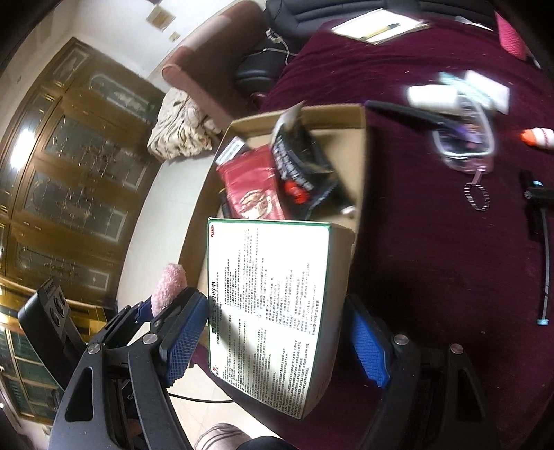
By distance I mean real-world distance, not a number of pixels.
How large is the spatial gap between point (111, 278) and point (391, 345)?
3367mm

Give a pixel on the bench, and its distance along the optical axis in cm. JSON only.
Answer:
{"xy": [433, 225], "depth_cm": 16.1}

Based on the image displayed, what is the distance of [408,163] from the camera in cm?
18.9

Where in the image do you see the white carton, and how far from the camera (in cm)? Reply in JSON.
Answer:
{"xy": [268, 305], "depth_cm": 9.2}

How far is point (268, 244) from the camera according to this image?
0.09 metres

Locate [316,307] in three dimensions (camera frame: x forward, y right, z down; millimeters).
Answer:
(80, 17, 27)

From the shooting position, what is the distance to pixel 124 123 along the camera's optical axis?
2.07 metres

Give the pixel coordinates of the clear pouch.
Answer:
(464,138)

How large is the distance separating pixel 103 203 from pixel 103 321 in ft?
5.24

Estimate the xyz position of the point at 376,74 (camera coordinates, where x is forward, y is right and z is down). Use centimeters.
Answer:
(23.8, 16.7, -26.7)

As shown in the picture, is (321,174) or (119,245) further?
(119,245)

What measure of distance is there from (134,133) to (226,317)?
10.629 feet

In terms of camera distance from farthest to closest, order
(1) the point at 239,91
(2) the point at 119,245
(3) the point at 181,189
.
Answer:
(2) the point at 119,245 → (3) the point at 181,189 → (1) the point at 239,91

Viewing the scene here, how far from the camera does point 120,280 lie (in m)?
2.46

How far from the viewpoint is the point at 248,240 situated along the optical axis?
0.319 ft

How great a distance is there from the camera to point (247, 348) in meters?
0.10

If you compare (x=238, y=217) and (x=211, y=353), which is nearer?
(x=211, y=353)

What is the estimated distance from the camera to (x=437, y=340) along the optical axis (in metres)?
0.13

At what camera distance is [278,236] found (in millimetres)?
89

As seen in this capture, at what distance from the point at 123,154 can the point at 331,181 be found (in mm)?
3128
